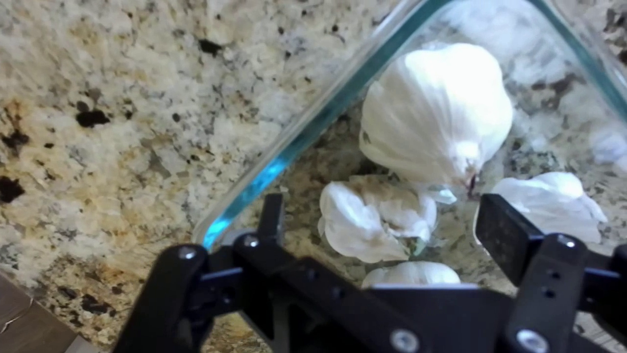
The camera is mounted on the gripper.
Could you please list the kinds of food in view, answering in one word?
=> Garlic
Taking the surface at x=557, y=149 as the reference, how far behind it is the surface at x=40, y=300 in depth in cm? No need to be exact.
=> Approx. 7 centimetres
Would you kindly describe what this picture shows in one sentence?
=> A black gripper reaches over a clear glass dish containing a garlic bulb and some smaller pieces of garlic, on a speckled stone countertop.
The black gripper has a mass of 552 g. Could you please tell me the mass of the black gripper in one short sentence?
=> The black gripper has a mass of 552 g.
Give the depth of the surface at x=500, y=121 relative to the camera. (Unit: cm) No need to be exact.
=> Approx. 14 centimetres
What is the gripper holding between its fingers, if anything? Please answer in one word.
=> Nothing
